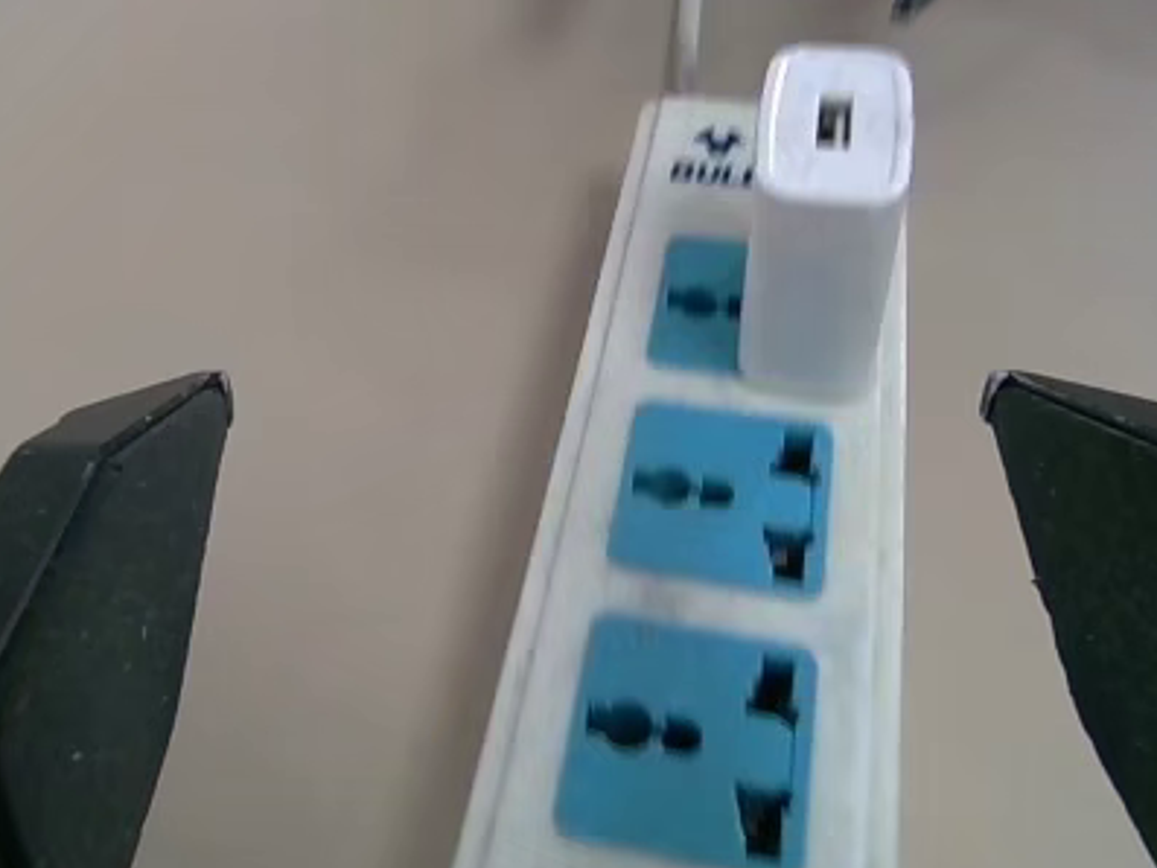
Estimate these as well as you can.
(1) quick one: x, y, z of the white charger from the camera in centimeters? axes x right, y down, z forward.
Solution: (5.6, -3.2, 19.1)
